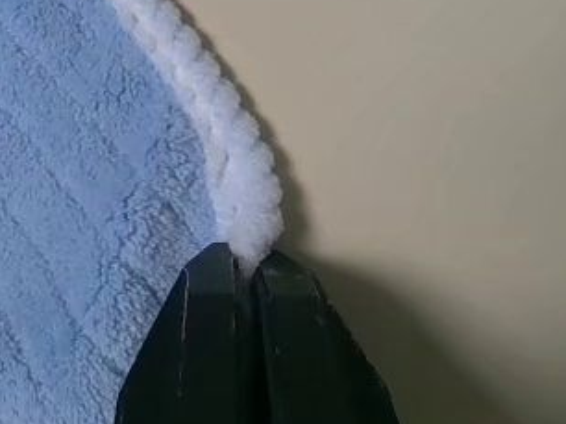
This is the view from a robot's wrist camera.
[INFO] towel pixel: (248, 200)
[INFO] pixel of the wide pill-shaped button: Wide pill-shaped button not visible.
